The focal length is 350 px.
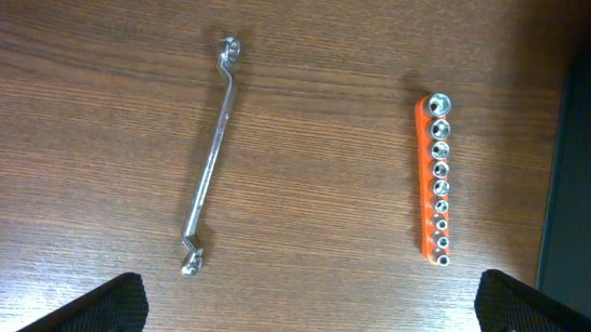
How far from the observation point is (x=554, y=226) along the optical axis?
0.818 feet

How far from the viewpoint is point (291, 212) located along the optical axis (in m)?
0.254

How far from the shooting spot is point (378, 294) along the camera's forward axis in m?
0.259

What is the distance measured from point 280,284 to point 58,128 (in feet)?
0.619

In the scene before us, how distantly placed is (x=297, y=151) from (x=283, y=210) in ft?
0.141

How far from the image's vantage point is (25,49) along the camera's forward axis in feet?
0.798

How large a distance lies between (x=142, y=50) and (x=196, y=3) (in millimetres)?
49

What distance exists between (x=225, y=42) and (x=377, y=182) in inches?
5.58

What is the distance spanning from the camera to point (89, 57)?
0.802 ft

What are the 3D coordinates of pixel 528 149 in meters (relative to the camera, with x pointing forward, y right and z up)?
(0.255, 0.176, 0.012)

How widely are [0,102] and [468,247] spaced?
0.345 meters

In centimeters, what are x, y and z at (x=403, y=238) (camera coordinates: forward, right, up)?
(25.7, 8.0, -5.4)

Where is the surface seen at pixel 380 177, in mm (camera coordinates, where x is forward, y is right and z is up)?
(254, 62, -9)

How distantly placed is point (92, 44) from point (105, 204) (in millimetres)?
110

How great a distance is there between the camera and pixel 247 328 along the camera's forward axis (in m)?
0.258

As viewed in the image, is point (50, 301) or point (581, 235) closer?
point (581, 235)

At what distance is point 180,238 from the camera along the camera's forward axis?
253 mm

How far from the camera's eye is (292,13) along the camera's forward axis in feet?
0.805

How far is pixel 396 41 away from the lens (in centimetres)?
24.8
